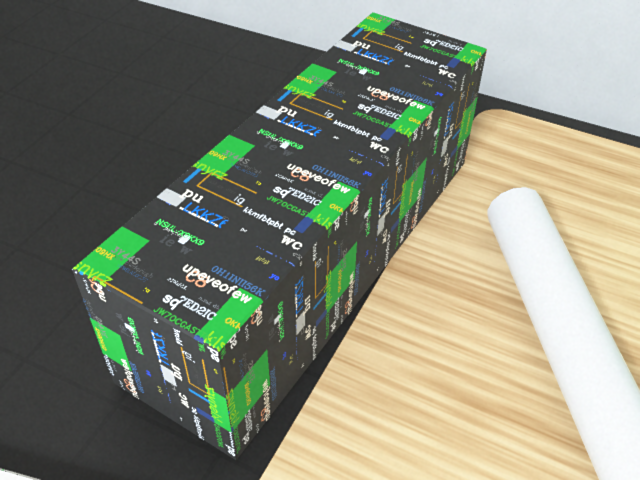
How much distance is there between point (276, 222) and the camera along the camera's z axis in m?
0.24

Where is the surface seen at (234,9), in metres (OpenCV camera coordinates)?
(-0.100, -0.269, 0.837)

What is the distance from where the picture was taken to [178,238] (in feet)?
0.77

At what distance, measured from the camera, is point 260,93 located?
409 millimetres

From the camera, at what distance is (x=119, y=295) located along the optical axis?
0.22m

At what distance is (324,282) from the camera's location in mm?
258

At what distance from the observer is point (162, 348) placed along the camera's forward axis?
22.7cm

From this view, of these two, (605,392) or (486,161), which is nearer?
(605,392)

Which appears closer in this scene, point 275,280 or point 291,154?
point 275,280

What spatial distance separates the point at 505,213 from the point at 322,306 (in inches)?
3.86

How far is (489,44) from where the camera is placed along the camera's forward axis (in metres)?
0.72

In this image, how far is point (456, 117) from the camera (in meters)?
0.32

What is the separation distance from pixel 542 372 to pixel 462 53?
0.14 metres

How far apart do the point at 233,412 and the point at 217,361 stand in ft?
0.10

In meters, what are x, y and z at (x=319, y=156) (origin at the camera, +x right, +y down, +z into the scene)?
(0.000, -0.031, 0.265)

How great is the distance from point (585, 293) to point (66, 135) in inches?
10.62

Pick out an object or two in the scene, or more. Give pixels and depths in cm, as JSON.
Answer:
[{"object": "box", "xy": [281, 229], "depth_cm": 23.9}]

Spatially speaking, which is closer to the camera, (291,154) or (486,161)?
(291,154)
